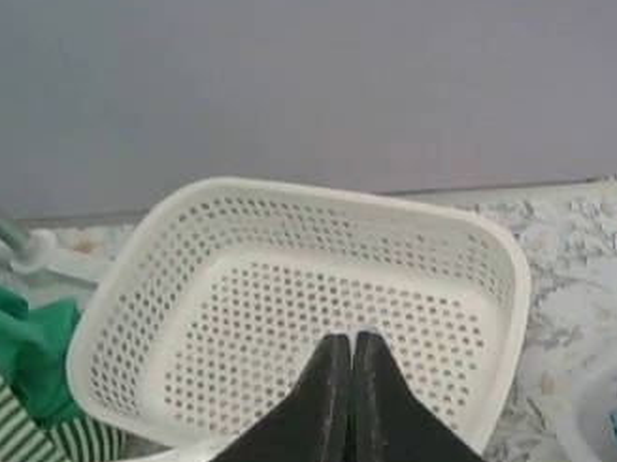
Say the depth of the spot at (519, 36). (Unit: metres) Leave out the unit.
0.579

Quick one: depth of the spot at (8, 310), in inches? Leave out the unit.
25.6

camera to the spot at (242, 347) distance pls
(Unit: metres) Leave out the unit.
0.668

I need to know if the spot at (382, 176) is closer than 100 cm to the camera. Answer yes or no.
yes

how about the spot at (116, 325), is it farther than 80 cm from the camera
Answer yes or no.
no

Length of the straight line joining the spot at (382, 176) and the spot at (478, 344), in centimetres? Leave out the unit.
21.5

